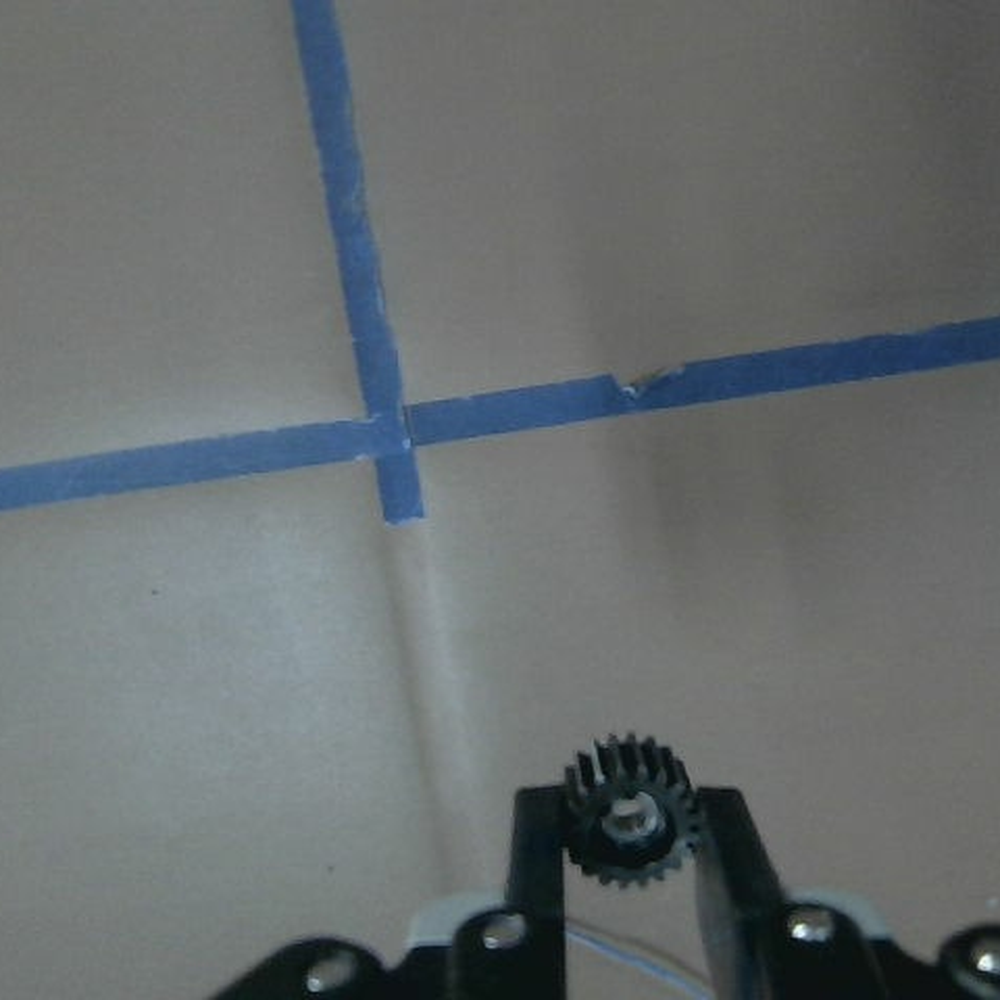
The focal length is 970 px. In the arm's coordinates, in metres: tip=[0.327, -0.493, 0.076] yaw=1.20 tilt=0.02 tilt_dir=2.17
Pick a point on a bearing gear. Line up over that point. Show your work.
Bearing gear: pixel (623, 805)
Spot straight below the gripper: (627, 848)
Offset right in the image: about -0.001 m
Offset up in the image: about 0.011 m
Image right, in the arm's axes = (cos(yaw), sin(yaw)) = (cos(1.20), sin(1.20)) = (0.362, 0.932)
Image up, in the arm's axes = (-sin(yaw), cos(yaw)) = (-0.932, 0.362)
Move = offset right * image right + offset up * image up = -0.001 * (0.362, 0.932) + 0.011 * (-0.932, 0.362) = (-0.011, 0.003) m
New position = tip + move = (0.327, -0.493) + (-0.011, 0.003) = (0.316, -0.490) m
Distance to move = sqrt((-0.011)^2 + 0.003^2) = 0.011 m
Lined up before moving (within 0.02 m)? 0.011 < 0.02, so yes
